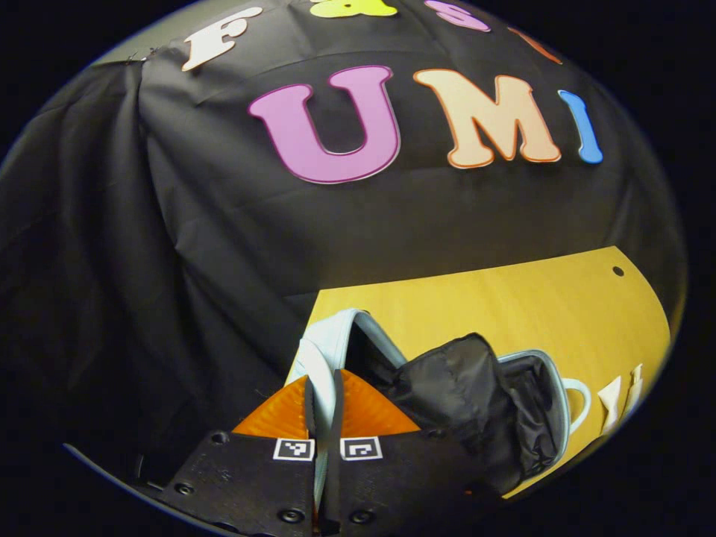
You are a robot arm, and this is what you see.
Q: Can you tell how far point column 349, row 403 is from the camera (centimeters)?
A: 9.8cm
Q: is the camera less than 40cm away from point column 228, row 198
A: no
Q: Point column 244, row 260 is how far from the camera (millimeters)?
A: 637mm
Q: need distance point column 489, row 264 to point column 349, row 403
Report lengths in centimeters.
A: 65.6cm
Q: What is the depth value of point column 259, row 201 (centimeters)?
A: 53.5cm
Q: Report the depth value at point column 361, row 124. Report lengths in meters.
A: 0.406m
